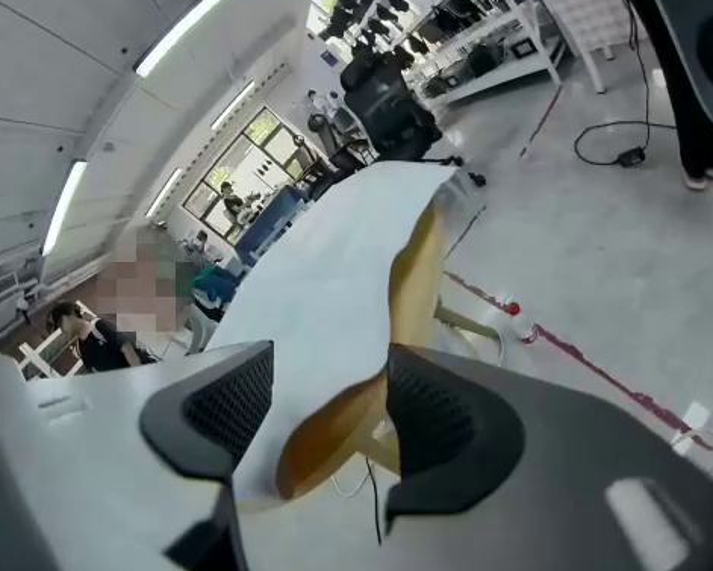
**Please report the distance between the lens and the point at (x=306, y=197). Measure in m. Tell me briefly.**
Depth: 1.93 meters.

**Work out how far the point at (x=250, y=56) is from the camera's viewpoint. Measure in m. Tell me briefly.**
Approximately 2.36 meters.

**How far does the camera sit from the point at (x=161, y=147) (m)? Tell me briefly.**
Close to 2.50 meters.

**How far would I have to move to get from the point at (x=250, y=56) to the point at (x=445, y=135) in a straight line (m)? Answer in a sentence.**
The distance is about 3.53 meters.

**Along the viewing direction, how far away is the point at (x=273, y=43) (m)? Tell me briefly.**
Estimated at 2.35 meters.

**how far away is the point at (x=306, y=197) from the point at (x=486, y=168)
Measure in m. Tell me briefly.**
approx 1.47 meters

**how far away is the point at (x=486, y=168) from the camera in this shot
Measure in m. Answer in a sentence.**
The point at (x=486, y=168) sits about 1.22 meters away.

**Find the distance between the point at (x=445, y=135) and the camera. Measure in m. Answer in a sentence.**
The camera is 1.86 meters from the point at (x=445, y=135).

